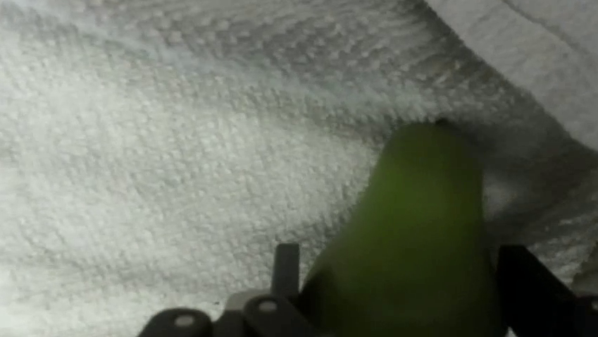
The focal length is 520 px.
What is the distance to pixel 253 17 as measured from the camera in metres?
0.160

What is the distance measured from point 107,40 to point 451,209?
0.115 m

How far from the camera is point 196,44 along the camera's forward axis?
16.2 centimetres

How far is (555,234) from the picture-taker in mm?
171

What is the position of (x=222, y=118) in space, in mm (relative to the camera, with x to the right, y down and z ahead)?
(-25, -16, 173)

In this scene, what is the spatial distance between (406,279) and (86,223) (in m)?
0.120

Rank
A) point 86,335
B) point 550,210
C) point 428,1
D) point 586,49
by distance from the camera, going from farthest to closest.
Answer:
1. point 86,335
2. point 550,210
3. point 428,1
4. point 586,49

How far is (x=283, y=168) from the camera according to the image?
17.9 cm

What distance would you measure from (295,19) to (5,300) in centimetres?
15.2

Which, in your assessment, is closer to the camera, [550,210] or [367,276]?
[367,276]

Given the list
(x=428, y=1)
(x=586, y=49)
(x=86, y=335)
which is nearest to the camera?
(x=586, y=49)

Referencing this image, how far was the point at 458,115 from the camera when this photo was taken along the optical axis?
0.163 m

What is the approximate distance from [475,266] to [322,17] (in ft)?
0.280

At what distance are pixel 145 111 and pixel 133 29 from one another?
1.03 inches

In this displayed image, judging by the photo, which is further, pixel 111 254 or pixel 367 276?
pixel 111 254

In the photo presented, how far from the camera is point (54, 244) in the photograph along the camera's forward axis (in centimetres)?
19.0

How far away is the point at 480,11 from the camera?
13.9 cm

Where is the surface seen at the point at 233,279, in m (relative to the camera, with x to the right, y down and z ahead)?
(-0.025, 0.042, 0.194)

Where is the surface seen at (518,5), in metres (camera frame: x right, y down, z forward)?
(0.056, -0.041, 0.134)

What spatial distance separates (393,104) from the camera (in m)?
0.165

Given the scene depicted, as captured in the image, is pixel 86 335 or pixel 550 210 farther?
pixel 86 335

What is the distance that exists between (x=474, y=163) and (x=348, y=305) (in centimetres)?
5.8

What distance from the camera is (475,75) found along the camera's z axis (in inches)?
6.13
